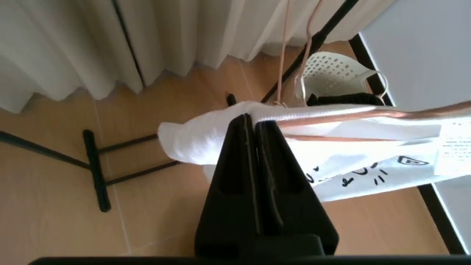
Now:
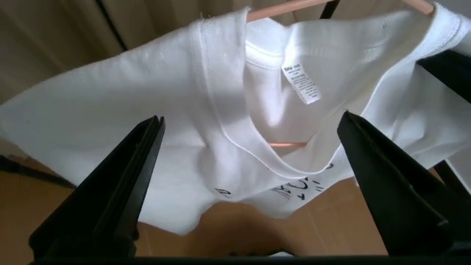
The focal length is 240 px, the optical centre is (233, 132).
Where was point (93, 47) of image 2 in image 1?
out of view
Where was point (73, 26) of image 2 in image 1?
out of view
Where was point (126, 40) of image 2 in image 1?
out of view
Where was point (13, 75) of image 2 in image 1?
out of view
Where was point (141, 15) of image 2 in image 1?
out of view
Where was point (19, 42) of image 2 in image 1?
out of view
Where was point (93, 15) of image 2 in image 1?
out of view
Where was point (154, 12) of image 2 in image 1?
out of view
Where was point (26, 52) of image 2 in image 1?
out of view
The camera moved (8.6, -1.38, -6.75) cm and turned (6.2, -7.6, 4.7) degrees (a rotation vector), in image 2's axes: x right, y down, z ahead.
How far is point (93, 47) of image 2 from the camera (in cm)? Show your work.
In image 1: out of view, so can't triangulate
Depth by eye ≈ 77.9 cm
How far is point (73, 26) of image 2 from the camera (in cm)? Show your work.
In image 1: out of view, so can't triangulate
Depth by eye ≈ 69.6 cm
